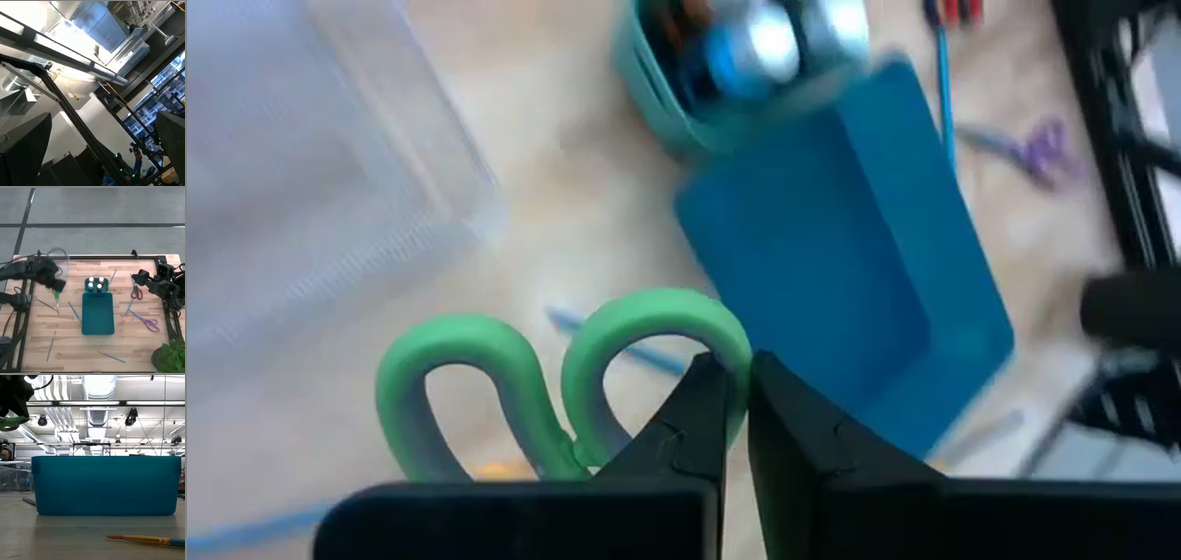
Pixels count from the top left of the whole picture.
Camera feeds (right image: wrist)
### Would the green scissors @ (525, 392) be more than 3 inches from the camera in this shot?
Yes.

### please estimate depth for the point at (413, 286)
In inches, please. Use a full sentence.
Seen from the camera, the point at (413, 286) lies at a depth of 10.3 inches.

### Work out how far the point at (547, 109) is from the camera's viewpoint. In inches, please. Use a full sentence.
The distance between the lens and the point at (547, 109) is 11.4 inches.

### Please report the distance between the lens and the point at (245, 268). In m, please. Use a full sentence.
Relative to the camera, the point at (245, 268) sits at a depth of 0.229 metres.

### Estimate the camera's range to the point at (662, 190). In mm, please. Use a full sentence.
Relative to the camera, the point at (662, 190) sits at a depth of 324 millimetres.

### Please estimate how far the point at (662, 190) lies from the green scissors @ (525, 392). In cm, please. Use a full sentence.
The vector from the point at (662, 190) to the green scissors @ (525, 392) has a length of 23.8 centimetres.

